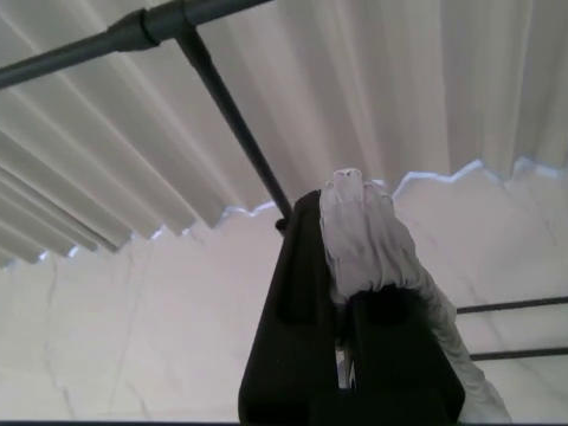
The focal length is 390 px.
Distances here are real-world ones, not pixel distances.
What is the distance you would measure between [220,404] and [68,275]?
1075mm

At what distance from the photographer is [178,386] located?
1369mm

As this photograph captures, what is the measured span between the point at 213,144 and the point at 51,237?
1032 mm

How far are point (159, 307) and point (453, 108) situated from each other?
52.42 inches

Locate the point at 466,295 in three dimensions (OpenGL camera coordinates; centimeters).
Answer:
(58.3, -26.2, -119.6)

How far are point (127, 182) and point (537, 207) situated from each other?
1.499 m

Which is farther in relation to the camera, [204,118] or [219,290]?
[219,290]

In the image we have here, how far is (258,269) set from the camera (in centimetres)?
151.8

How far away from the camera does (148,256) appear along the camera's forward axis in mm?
1759

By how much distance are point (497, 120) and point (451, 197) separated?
12.43 inches

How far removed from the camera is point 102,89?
1206 millimetres

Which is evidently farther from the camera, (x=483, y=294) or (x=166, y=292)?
(x=166, y=292)

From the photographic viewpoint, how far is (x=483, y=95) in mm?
1158

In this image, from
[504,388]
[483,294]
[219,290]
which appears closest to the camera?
[504,388]

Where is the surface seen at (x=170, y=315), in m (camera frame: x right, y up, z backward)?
(-0.451, -0.412, -1.543)

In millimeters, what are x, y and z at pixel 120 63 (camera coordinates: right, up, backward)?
(-476, 436, -1120)

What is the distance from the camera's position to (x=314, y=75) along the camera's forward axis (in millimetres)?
1136

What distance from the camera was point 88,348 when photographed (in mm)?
1594

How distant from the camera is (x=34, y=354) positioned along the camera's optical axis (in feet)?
5.479

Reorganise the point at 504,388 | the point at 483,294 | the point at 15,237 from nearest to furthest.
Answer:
the point at 504,388, the point at 483,294, the point at 15,237

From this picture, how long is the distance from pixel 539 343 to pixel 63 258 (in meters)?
2.042

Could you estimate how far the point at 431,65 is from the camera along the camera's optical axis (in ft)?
3.527
